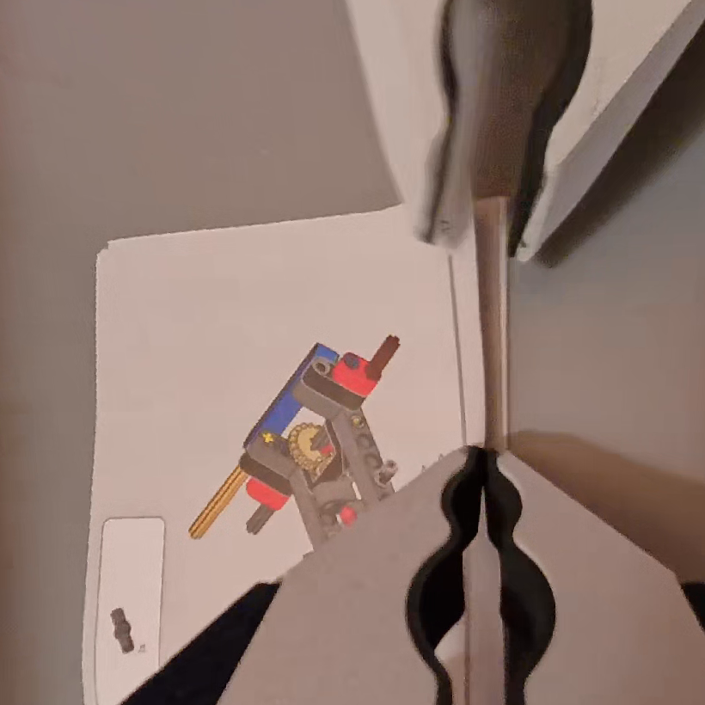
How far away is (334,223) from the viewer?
0.601 feet

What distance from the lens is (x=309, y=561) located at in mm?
101

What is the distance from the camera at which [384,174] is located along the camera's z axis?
0.182m

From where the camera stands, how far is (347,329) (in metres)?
0.175

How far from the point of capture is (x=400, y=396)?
0.166 m

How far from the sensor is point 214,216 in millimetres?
196

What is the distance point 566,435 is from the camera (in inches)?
5.94

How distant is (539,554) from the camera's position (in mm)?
95
